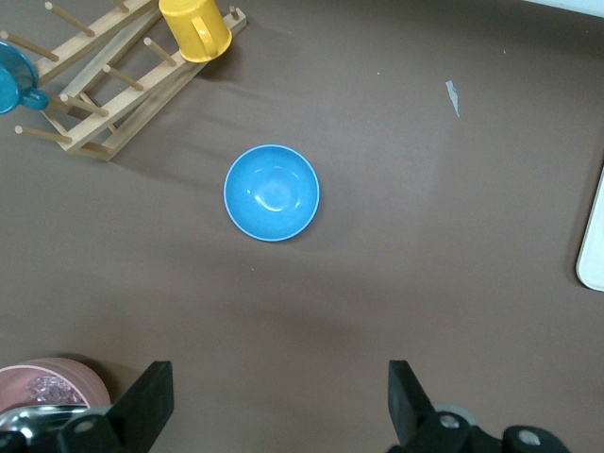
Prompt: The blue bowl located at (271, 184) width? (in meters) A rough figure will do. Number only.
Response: 0.13

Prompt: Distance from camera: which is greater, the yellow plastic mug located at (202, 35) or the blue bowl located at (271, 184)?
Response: blue bowl

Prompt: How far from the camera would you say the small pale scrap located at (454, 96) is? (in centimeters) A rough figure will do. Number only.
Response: 54

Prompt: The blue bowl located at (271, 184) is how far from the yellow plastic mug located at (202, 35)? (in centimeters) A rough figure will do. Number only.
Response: 21

